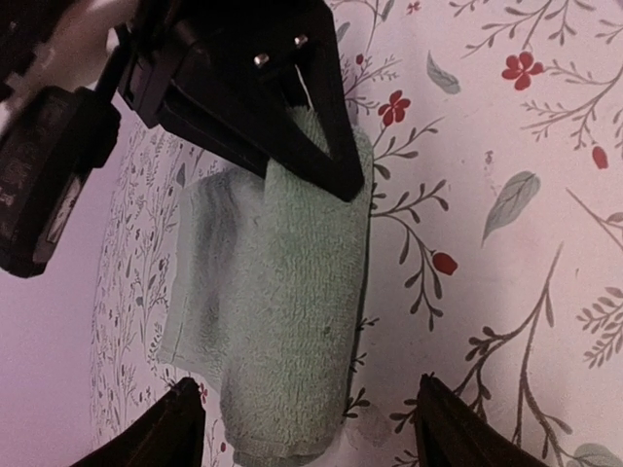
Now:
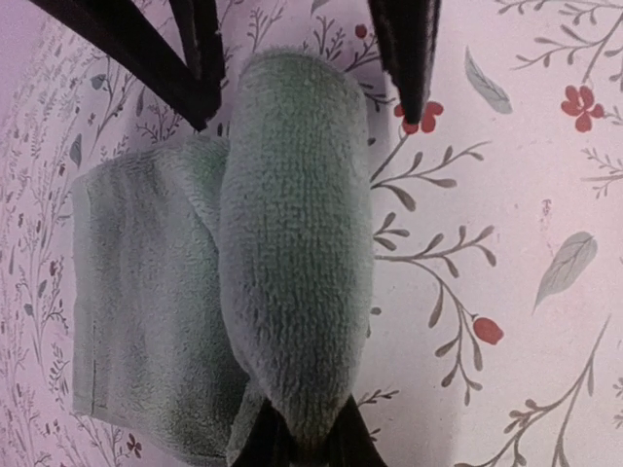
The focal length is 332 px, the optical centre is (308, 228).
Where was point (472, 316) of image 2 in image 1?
[431, 252]
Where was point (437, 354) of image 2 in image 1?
[406, 286]
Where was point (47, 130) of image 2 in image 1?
[158, 164]
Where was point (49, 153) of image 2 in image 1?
[160, 180]
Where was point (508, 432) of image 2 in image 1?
[470, 360]
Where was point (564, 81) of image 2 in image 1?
[505, 53]
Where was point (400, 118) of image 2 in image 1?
[382, 115]
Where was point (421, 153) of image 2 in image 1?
[394, 137]
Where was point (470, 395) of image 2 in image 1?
[433, 321]
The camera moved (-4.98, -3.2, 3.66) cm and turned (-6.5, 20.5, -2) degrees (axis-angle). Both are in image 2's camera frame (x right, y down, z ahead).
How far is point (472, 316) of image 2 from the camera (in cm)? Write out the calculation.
Same point in image 1: (431, 252)
Lens distortion: too large to triangulate
Depth ≈ 9.3 cm
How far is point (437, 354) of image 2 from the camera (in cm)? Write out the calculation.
Same point in image 1: (406, 286)
Lens distortion: too large to triangulate
Depth ≈ 9.5 cm
